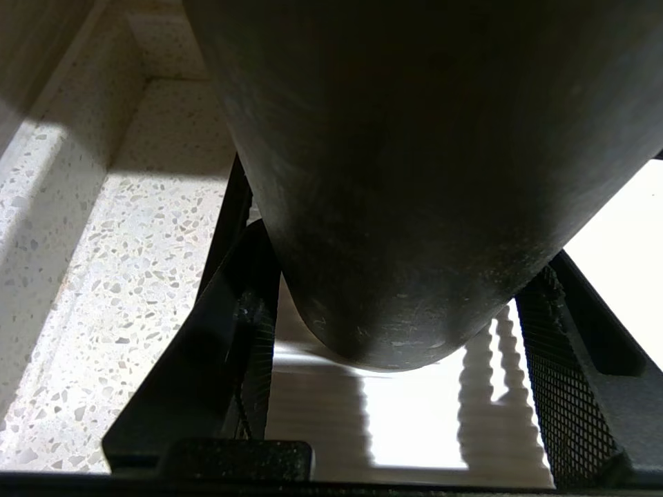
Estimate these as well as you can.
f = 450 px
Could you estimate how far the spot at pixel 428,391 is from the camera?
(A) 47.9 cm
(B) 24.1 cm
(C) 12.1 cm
C

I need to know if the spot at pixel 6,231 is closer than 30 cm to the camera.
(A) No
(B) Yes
B

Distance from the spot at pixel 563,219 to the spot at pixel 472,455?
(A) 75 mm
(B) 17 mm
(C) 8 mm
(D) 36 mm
A

